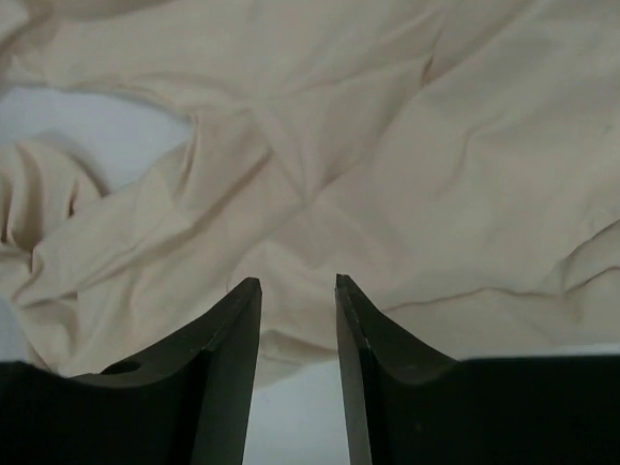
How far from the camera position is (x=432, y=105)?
0.849ft

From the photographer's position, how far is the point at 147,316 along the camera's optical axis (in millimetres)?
386

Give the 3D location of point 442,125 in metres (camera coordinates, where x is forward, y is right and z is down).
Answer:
(0.256, 0.081, -0.065)

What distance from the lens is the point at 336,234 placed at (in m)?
0.294

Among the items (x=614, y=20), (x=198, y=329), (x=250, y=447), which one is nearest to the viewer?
(x=198, y=329)

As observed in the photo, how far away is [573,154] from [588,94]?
3.2cm

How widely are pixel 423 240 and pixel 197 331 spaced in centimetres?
19.6

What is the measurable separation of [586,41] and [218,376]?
248 mm

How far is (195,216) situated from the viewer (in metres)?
0.351

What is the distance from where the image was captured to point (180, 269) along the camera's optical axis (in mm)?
364

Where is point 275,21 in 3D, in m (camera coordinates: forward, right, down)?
(0.311, -0.025, -0.156)

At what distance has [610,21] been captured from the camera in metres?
0.213

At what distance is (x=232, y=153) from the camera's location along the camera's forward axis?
0.333 m

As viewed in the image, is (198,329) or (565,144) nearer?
(198,329)

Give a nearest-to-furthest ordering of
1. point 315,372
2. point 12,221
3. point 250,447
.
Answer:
point 315,372 < point 250,447 < point 12,221

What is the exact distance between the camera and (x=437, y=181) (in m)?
0.259

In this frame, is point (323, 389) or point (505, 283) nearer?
point (505, 283)

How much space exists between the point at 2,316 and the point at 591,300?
0.614 meters

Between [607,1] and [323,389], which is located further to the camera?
[323,389]

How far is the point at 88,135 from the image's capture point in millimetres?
424

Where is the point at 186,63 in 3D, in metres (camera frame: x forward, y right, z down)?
(0.355, -0.104, -0.142)

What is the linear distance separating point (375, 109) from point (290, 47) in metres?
0.083

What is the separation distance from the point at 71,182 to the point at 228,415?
1.372 feet
